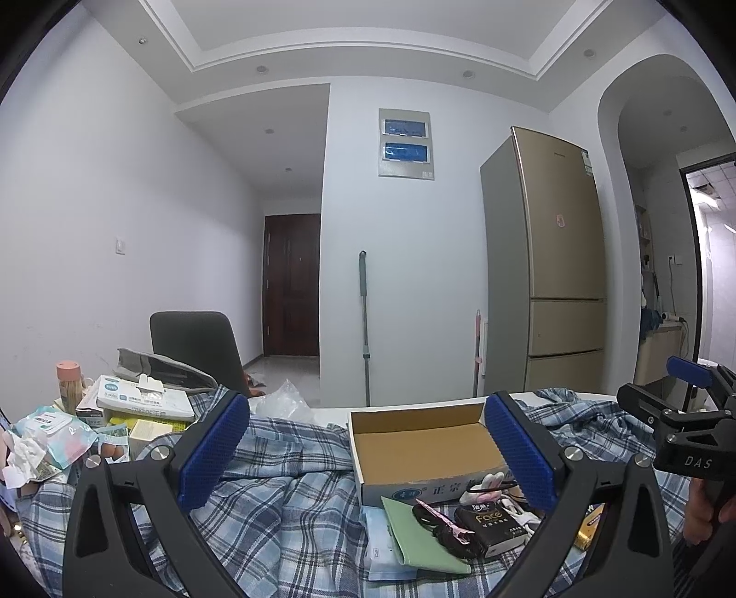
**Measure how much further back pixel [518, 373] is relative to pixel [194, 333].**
30.1 centimeters

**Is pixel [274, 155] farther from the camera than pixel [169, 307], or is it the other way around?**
Pixel [274, 155]

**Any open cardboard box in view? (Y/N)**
Y

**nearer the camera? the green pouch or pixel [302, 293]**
The green pouch

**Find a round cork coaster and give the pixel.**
I don't see the round cork coaster anywhere in the frame.

